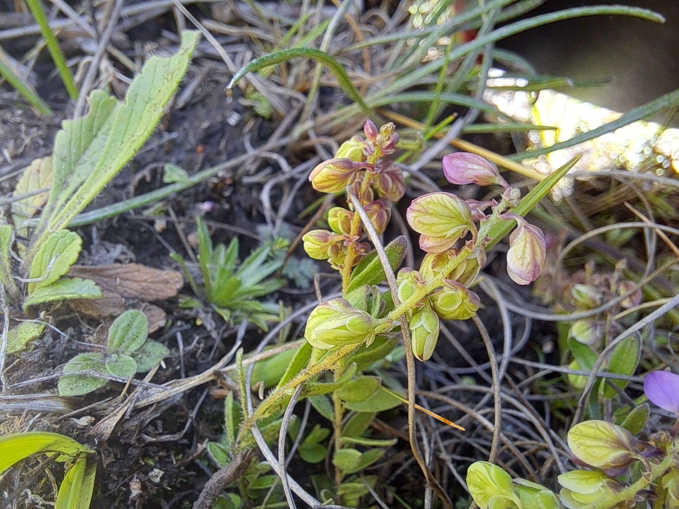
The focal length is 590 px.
[request] Estimate the actual length of the cluster of flower buds at (364, 187).
[reply] 0.017 m or so.
[request] Estimate the distance between the camera and the seed pod at (471, 170).
[reply] It's roughly 0.060 m from the lens.
[request] Which of these two is further from the camera: the green grass blade at (501, 35), the green flower bud at (341, 325)?
[reply] The green grass blade, I'd say.
[request] Along the viewing direction, how far away is the cluster of flower buds at (364, 187)?
[reply] About 0.065 m.
[request] From this photo, how wide is the cluster of flower buds at (364, 187)?
[reply] About 0.010 m, judging by the image.
[request] Need depth of the withered brown leaf at (132, 279) from the camera.
[reply] About 0.086 m.
